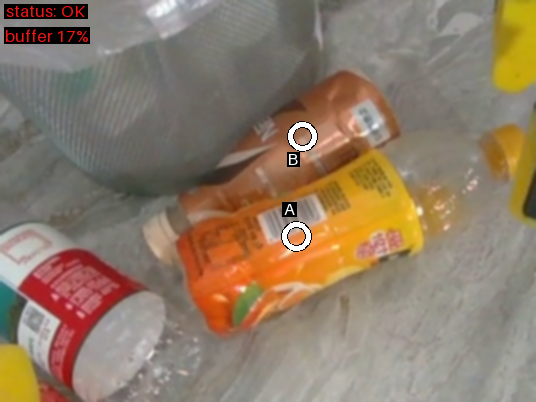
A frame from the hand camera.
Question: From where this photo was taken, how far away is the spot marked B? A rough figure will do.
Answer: Roughly 358 millimetres.

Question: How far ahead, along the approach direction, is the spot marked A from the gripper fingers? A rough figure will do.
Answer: 200 millimetres forward.

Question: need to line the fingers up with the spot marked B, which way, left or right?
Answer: Left.

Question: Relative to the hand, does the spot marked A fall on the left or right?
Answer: I'd say left.

